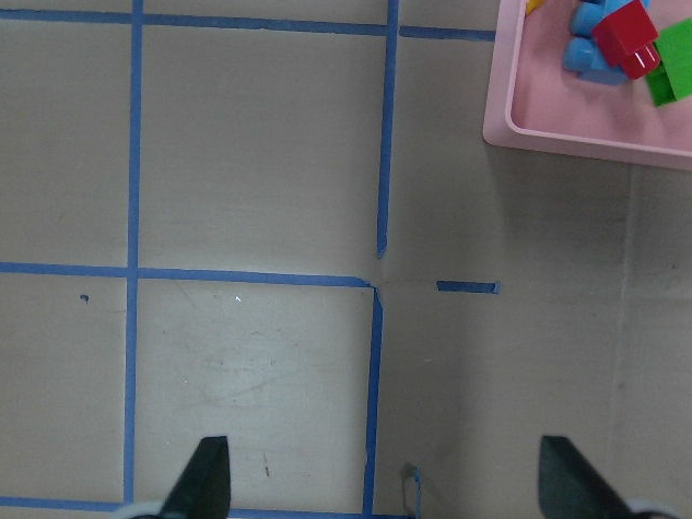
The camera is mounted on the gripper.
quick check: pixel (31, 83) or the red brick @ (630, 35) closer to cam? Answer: red brick @ (630, 35)
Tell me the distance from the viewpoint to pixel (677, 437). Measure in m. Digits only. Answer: 0.504
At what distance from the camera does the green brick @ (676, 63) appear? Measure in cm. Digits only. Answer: 44.6
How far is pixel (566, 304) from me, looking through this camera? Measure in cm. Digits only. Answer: 49.6
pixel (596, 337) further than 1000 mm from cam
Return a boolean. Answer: False
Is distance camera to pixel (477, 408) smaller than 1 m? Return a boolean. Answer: True
